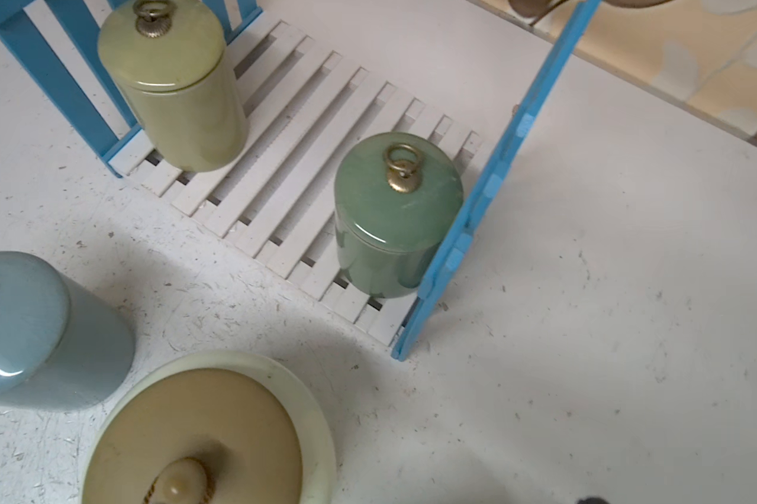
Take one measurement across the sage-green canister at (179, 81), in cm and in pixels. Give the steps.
True size: about 7.3 cm
Opposite edges: (133, 110), (225, 53)
Apparent size = sqrt((225 - 133)^2 + (110 - 53)^2) = 108 px
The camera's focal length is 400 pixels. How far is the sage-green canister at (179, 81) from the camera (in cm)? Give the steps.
Distance = focal length * true size / apparent size = 400 * 7.3 / 108 = 27.0 cm
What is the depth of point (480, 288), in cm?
34.5
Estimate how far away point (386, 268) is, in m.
0.260
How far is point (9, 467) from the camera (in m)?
0.271
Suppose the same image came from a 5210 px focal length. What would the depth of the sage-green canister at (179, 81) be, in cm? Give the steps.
Distance = focal length * true size / apparent size = 5210 * 7.3 / 108 = 352.2 cm
